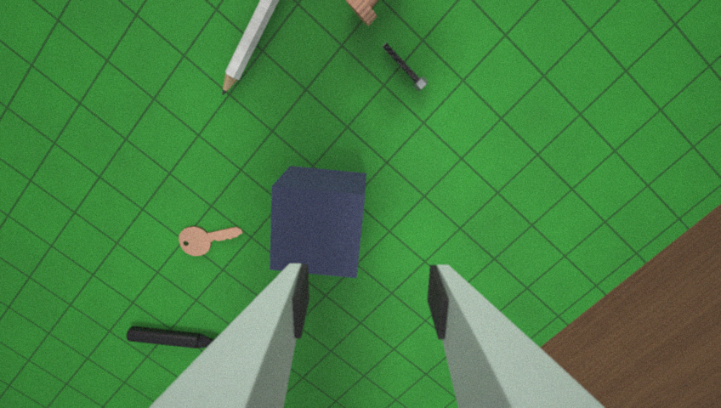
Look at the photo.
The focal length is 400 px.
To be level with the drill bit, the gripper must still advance 13.8 centimetres.
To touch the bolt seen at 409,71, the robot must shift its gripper 2.8 centimetres right, 6.4 centimetres up and 14.5 centimetres forward.
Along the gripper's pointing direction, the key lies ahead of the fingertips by 14.7 centimetres.
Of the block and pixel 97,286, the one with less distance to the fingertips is the block.
